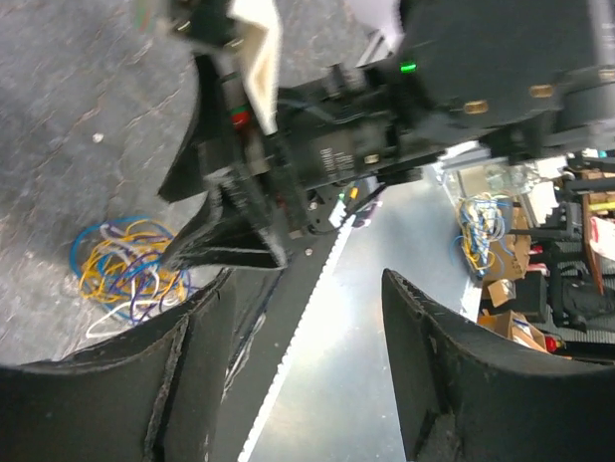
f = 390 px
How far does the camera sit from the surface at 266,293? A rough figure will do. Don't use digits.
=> Four hundred two millimetres
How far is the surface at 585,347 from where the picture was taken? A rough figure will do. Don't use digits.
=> Three thousand six hundred thirty-eight millimetres
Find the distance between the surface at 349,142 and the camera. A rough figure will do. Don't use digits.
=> One hundred ninety-two millimetres
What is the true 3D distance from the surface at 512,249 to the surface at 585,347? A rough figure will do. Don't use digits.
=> One thousand eight hundred twenty-eight millimetres
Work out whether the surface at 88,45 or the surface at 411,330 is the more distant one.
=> The surface at 88,45
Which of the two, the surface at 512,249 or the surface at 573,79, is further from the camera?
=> The surface at 512,249
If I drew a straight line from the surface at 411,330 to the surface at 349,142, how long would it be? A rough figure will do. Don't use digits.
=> One hundred fourteen millimetres
